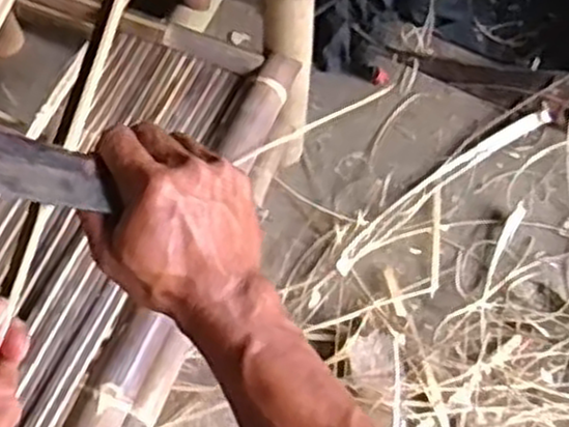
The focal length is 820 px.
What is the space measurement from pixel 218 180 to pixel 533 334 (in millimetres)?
1082

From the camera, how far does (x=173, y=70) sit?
129.4 cm

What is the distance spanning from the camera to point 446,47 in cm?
168.7

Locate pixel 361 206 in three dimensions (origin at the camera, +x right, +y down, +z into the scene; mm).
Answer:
(142, -10, 1517)

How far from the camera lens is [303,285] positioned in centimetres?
146.4

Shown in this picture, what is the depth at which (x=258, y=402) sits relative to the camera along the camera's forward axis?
1.432 ft

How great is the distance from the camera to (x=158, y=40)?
131.0 cm

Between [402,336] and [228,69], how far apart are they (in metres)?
0.534

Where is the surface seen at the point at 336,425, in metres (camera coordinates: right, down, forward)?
(0.027, 0.113, 0.427)

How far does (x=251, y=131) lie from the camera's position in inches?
48.50

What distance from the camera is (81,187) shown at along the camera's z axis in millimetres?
438

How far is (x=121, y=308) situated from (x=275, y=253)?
1.426 ft

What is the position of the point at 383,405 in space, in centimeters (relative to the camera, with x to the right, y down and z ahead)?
(16.0, 31.1, 130.1)

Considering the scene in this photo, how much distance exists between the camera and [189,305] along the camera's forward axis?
462 millimetres

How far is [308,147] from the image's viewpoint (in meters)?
1.590
